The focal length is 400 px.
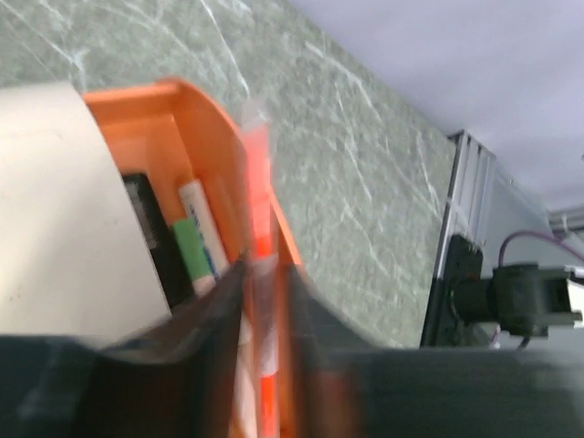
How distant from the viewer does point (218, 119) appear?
17.9 cm

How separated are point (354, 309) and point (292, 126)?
235mm

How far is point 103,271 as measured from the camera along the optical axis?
0.12 metres

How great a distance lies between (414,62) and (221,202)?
502mm

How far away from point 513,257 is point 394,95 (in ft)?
1.15

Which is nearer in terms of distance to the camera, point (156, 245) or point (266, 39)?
point (156, 245)

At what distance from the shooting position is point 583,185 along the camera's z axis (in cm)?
71.5

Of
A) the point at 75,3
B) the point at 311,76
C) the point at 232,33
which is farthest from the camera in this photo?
the point at 311,76

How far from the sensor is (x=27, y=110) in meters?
0.14

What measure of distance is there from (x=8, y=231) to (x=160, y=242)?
0.264 feet

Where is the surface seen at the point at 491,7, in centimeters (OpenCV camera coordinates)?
(24.5, -26.0, 50.0)

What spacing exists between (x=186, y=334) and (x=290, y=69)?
484 mm

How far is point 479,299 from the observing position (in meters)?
0.53

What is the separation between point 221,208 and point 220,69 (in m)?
0.31

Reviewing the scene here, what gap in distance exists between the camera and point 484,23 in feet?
1.70

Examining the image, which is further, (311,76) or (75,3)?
(311,76)

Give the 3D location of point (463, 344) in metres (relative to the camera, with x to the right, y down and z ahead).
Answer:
(0.239, 0.175, 0.562)

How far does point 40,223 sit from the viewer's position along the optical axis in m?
0.12

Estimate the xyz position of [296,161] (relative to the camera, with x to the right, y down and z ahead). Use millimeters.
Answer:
(5, -69, 488)

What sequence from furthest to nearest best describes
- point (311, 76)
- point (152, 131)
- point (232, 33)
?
point (311, 76) > point (232, 33) > point (152, 131)

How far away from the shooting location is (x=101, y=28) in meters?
0.39

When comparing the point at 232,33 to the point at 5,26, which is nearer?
the point at 5,26

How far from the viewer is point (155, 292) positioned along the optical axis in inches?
4.87
